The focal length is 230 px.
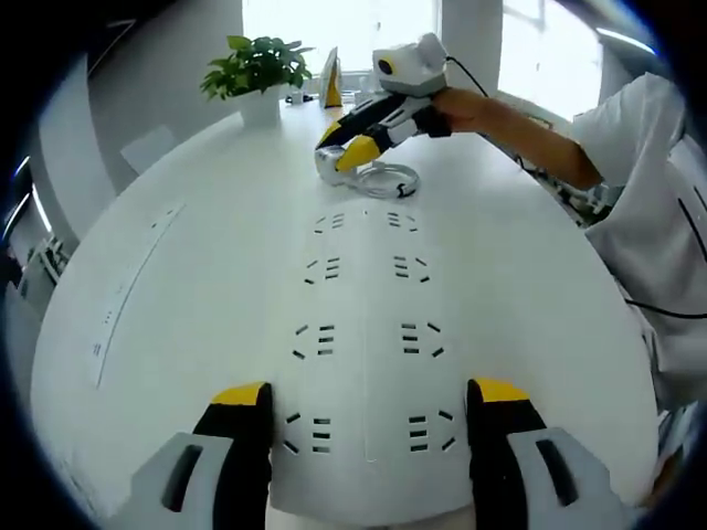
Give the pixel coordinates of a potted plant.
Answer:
(256,69)

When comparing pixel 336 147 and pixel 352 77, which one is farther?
pixel 352 77

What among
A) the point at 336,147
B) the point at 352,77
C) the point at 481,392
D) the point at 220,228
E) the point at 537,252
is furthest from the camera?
the point at 352,77

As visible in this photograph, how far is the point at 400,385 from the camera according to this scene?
85mm

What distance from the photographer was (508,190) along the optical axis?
0.860 ft

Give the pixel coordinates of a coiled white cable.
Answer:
[387,179]

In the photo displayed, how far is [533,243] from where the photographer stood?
0.634 ft

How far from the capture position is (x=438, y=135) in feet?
0.864

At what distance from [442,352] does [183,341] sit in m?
0.178

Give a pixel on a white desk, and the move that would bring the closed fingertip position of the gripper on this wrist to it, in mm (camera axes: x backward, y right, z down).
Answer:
[198, 178], offset (-210, -310, -234)

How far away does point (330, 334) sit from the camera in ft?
0.353

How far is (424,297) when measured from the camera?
0.407 ft

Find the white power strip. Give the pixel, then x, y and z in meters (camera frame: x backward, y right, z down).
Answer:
(365, 298), at (-0.118, 0.001, 0.012)

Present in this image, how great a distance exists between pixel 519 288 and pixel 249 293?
21.4 cm

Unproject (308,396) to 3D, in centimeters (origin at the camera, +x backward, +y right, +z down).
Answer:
(-8.6, -2.3, 5.0)

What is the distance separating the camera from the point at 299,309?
0.399 feet

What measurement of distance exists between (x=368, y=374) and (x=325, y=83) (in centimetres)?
89.7

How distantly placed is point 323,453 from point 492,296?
15.0 cm

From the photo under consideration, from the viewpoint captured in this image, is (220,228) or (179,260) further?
(220,228)

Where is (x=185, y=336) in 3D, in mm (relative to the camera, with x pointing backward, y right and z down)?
(-137, -137, 47)

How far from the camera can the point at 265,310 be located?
0.503 feet
